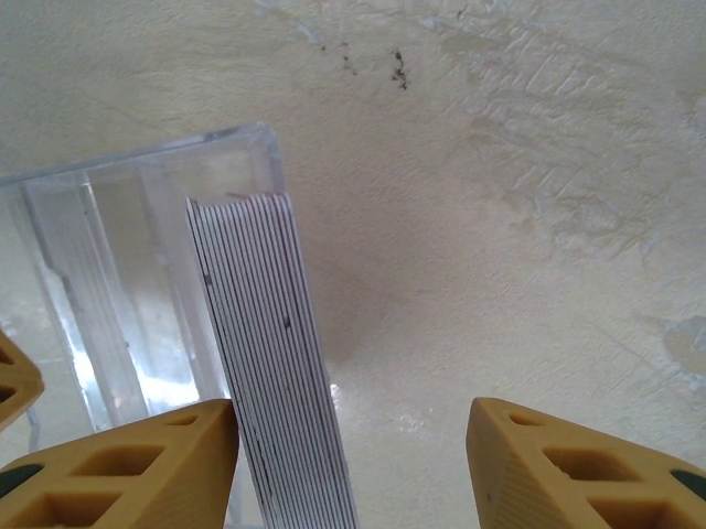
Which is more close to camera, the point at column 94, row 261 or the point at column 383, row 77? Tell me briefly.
The nearer one is the point at column 383, row 77.
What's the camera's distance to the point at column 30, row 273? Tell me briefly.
I'd say 6.6 in.
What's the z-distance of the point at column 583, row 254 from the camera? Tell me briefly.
Close to 5.9 in.
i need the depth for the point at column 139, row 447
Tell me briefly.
Its depth is about 2.8 in.
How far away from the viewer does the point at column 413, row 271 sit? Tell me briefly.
About 6.1 in.
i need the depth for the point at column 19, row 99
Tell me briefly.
Depth: 5.9 in.
